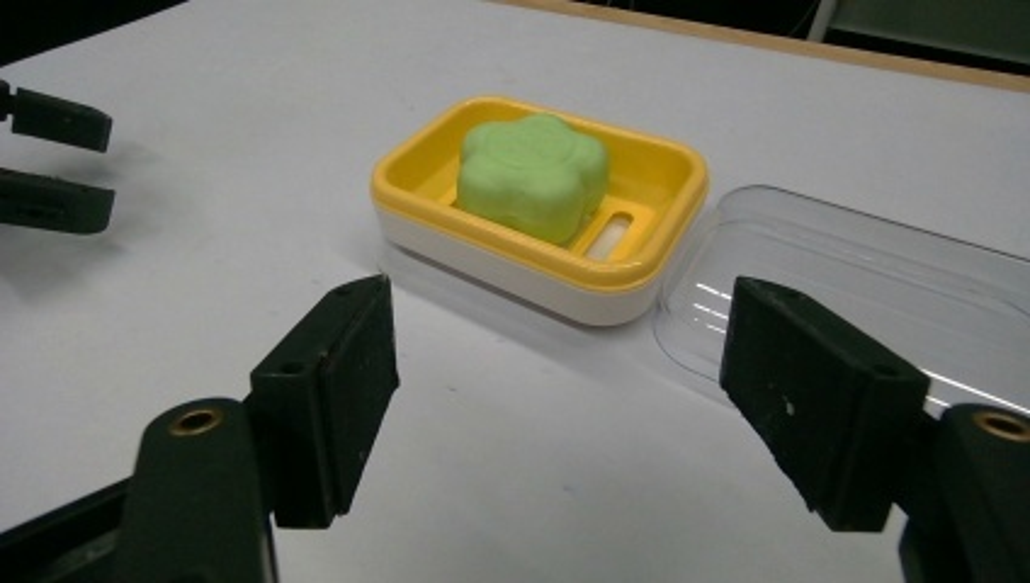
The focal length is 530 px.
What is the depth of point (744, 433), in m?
0.175
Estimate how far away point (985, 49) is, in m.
1.219
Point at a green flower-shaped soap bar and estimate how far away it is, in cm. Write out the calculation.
Location: (530, 173)
Edges: (463, 146), (602, 198)
Apparent size = √((602 - 463)² + (198 - 146)²) = 148 px
Physical size ≈ 6.2 cm
Depth = focal length × physical size / apparent size = 530 × 6.2 / 148 = 22.2 cm
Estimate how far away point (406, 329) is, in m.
0.213
